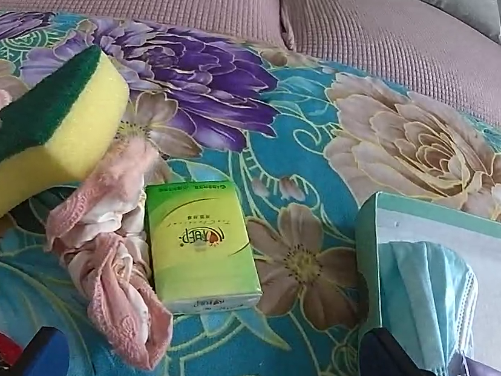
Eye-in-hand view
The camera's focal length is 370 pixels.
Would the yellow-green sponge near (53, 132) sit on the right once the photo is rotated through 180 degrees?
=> yes
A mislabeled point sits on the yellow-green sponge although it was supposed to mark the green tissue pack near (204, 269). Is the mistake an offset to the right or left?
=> left
